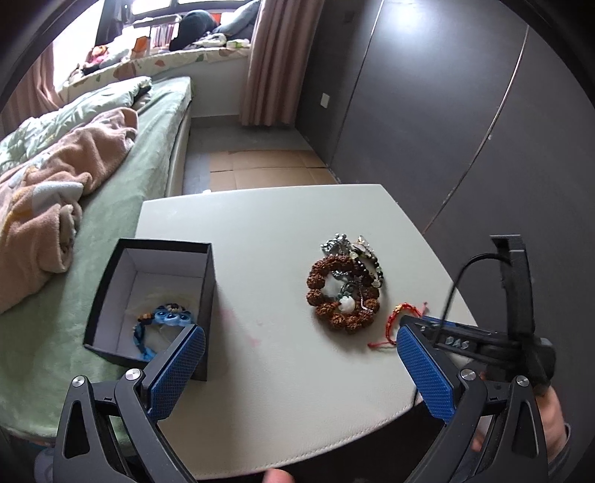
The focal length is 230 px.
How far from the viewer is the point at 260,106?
1.317 meters

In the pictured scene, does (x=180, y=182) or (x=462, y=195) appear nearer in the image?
(x=462, y=195)

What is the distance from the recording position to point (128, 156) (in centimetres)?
35.8

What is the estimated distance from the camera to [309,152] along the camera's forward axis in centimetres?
139.7

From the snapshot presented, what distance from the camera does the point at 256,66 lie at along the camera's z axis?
1062 millimetres

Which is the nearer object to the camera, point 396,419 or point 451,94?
point 396,419

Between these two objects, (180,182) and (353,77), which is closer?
(180,182)

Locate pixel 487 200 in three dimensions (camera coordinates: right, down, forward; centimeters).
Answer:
(52.9, -16.3, 46.8)

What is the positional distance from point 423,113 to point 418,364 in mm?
845

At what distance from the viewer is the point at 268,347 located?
0.680 feet

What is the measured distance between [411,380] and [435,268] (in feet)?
0.611

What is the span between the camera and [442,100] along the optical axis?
1.648 feet

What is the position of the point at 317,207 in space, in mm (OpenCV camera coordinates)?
(28, -79, 349)

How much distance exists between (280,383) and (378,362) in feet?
0.340

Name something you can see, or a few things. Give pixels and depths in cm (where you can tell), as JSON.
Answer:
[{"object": "blue bead bracelet", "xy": [164, 319]}, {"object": "pale table", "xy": [298, 409], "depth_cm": 17.3}, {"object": "dark wardrobe wall", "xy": [446, 112], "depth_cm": 50.9}, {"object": "brown seed bracelet", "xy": [344, 294]}, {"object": "black open box", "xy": [112, 297], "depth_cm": 16.0}, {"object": "red cord bracelet", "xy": [390, 324]}]

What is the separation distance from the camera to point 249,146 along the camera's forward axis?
1321mm

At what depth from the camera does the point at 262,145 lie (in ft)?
4.439

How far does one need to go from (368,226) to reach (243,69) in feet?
5.207
